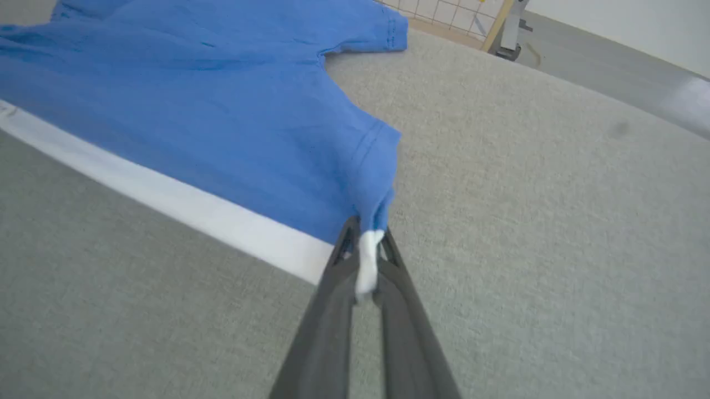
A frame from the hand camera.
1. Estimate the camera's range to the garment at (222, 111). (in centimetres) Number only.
20.8
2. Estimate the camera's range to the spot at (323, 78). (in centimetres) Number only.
22.1
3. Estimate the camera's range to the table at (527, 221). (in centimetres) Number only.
19.7
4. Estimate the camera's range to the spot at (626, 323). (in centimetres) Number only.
17.4
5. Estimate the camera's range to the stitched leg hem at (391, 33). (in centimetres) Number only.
26.0
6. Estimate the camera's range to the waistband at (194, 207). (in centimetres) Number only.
18.5
